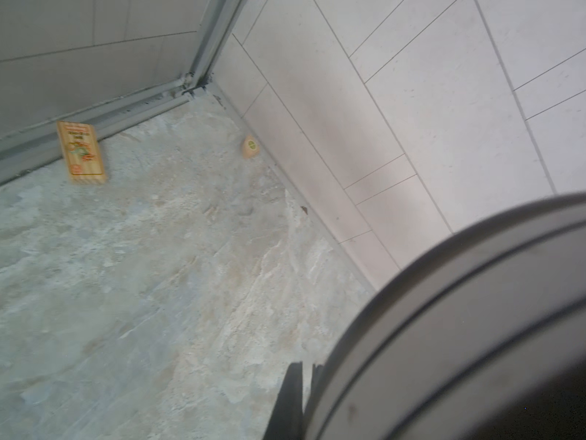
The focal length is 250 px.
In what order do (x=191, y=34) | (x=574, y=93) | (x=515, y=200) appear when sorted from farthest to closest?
(x=191, y=34) > (x=515, y=200) > (x=574, y=93)

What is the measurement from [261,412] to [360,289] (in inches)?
11.43

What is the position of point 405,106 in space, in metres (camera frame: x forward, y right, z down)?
(0.343, 0.156, -0.146)

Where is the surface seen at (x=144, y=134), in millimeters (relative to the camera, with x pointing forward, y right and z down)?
(333, -192, -103)

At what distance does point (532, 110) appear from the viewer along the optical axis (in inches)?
11.09

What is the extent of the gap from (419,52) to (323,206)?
28.1 cm

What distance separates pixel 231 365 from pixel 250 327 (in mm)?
48

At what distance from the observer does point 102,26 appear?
0.28m

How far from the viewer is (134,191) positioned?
30.5 cm

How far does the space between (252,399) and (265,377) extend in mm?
29

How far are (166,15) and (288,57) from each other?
0.525ft

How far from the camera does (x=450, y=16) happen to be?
10.85 inches

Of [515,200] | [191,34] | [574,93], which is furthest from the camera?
[191,34]

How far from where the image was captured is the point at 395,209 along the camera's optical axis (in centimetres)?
43.9

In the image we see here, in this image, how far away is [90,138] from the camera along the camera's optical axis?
0.28 meters

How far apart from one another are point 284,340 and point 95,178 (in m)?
0.30

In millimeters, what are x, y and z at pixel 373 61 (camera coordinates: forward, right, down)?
(332, 108, -195)

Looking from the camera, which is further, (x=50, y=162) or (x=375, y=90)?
(x=375, y=90)

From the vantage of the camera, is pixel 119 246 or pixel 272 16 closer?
pixel 119 246

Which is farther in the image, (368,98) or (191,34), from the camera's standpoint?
(191,34)

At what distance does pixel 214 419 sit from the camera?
276 mm

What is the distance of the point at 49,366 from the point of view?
0.22 m

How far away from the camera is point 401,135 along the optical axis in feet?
1.20
